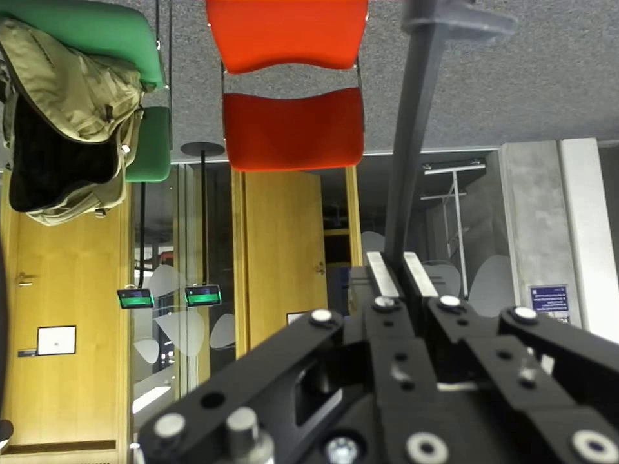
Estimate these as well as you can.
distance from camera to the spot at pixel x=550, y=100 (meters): 2.96
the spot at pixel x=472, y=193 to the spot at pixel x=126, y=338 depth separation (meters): 1.19
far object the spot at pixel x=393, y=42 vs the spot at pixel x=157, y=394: spot at pixel x=157, y=394
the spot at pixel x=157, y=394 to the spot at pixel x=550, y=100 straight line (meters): 3.86
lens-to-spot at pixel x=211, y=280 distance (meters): 3.79
